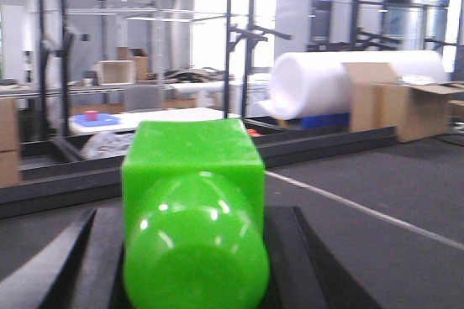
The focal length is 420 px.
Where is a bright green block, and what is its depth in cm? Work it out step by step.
Position in the image: (192, 177)
Endpoints: (125, 228), (263, 226)
Span in the image = √((263 − 125)² + (228 − 226)²) = 138 px
Physical span ≈ 3.2 cm
Distance = focal length × physical span / span in the image = 420 × 3.2 / 138 = 9.7 cm
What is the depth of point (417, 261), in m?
0.833
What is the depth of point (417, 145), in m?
1.690
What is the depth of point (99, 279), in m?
0.092
